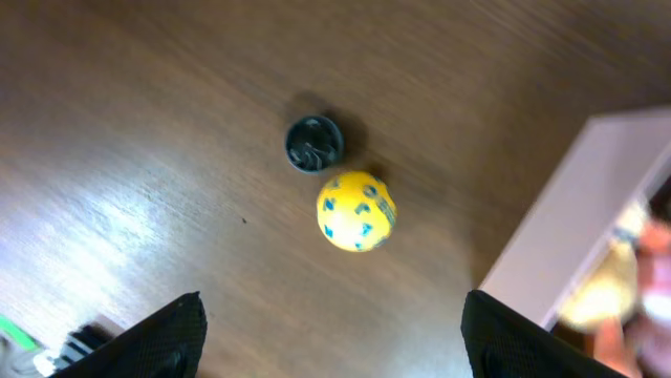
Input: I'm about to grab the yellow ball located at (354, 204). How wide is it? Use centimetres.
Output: I'd say 6.2 centimetres.
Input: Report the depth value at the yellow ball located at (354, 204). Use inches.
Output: I'd estimate 10.3 inches.
